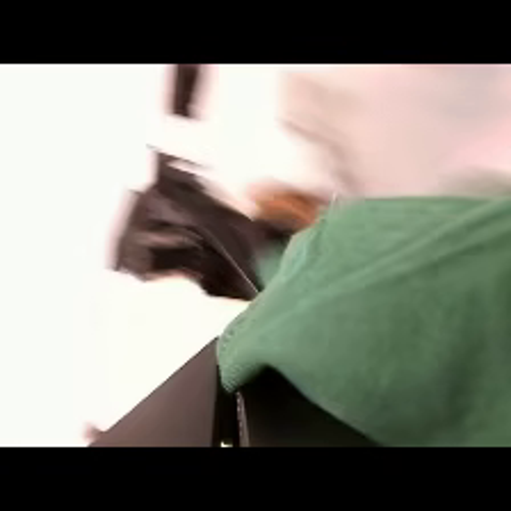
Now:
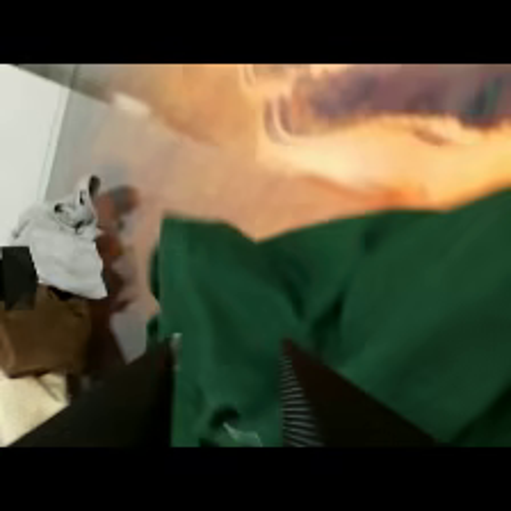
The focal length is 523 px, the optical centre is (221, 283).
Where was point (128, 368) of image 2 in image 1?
on the gripper
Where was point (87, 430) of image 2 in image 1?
on the gripper
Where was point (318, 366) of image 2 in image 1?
on the gripper
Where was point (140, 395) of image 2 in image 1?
on the gripper
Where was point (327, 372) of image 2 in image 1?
on the gripper
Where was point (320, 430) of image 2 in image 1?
on the gripper
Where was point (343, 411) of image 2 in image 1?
on the gripper
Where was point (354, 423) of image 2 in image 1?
on the gripper
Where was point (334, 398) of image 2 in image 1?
on the gripper
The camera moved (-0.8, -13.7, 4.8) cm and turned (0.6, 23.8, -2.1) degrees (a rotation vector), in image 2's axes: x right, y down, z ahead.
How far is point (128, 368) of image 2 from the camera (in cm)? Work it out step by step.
Match in image 1: it moves with the camera, so can't triangulate
Depth ≈ 13.9 cm
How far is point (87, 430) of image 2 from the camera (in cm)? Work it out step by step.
Match in image 1: it moves with the camera, so can't triangulate
Depth ≈ 10.4 cm
